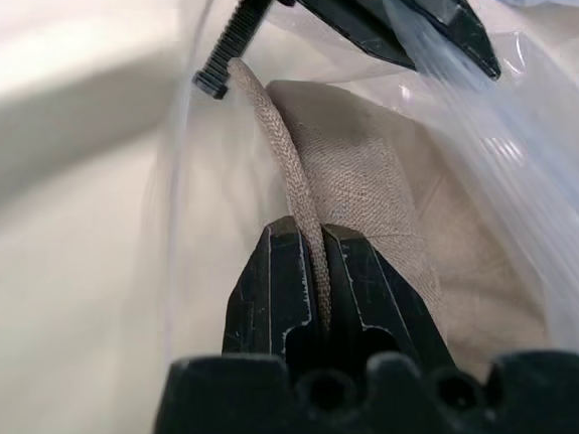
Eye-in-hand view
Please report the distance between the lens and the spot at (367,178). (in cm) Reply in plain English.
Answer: The estimated depth of the spot at (367,178) from the camera is 12.2 cm.
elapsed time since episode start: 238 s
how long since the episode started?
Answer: It's been 238 s since the episode started.
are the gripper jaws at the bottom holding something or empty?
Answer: holding something
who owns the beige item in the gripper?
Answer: can't tell from the photo
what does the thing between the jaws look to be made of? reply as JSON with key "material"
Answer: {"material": "woven fabric"}
